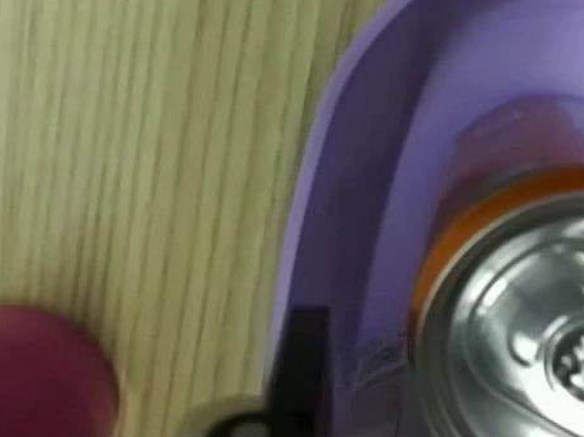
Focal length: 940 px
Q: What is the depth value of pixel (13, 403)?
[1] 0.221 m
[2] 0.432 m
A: [1] 0.221 m
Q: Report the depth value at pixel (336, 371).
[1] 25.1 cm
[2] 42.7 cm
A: [1] 25.1 cm
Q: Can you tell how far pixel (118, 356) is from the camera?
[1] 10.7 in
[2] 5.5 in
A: [1] 10.7 in
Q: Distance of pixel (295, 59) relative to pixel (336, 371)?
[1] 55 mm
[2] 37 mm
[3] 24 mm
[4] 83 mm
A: [4] 83 mm
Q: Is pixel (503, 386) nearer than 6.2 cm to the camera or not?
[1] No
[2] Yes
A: [1] No
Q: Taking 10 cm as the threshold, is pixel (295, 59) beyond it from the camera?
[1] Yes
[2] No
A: [1] Yes
